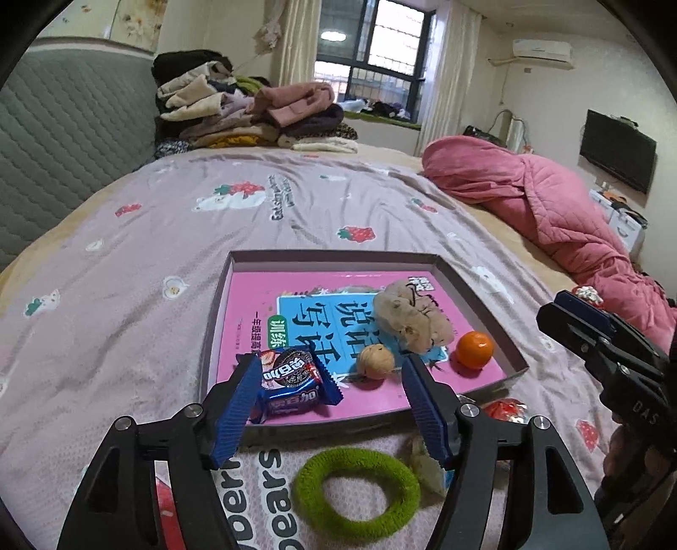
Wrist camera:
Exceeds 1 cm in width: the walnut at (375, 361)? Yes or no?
yes
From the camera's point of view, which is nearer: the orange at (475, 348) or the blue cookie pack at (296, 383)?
the blue cookie pack
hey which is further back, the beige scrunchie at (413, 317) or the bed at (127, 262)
the bed
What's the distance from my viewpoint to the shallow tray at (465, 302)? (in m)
0.317 m
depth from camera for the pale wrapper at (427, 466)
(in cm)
13.4 cm
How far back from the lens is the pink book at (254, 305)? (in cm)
28.0 cm
